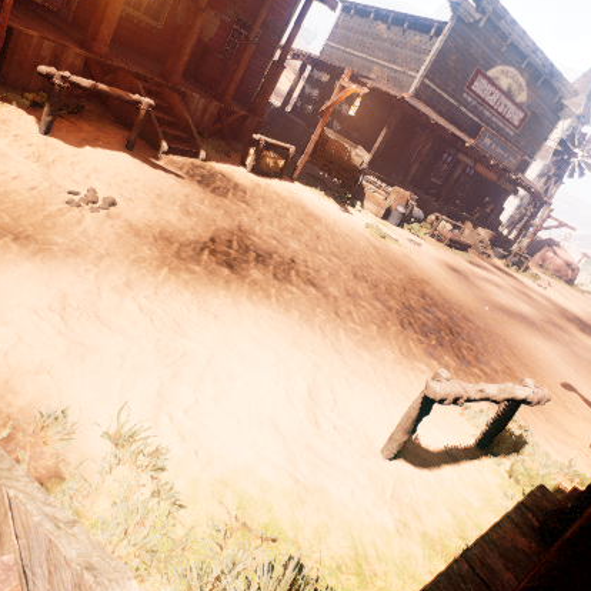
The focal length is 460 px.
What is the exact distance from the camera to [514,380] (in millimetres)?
7369

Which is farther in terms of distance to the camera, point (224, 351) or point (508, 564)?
point (224, 351)

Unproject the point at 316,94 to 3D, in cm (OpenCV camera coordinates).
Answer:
(111, -1043, 2275)

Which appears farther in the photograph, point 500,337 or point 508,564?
point 500,337

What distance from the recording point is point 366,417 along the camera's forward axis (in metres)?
4.36

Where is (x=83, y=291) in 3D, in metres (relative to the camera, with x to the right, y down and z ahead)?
(-1.75, -0.05, 3.96)

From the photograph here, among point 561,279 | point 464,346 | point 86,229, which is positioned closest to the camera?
point 86,229

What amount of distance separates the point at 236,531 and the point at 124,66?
9.06 meters

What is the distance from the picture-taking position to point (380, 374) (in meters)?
5.28

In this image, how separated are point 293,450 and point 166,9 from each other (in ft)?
42.2

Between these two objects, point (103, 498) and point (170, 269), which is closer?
point (103, 498)

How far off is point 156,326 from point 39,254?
1.21 metres

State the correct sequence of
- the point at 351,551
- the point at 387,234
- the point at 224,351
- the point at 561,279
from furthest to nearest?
the point at 561,279 > the point at 387,234 > the point at 224,351 > the point at 351,551

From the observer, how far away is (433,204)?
19.2 m

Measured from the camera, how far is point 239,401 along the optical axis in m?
3.70

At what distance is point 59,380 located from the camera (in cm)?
309

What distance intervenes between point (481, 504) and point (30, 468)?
349 centimetres

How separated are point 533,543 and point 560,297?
21.8 meters

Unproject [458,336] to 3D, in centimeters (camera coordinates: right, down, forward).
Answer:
(291, 69, 799)

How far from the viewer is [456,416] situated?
207 inches

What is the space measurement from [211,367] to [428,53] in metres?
17.8

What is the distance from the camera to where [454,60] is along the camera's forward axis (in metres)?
17.5

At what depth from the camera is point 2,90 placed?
7.13 metres
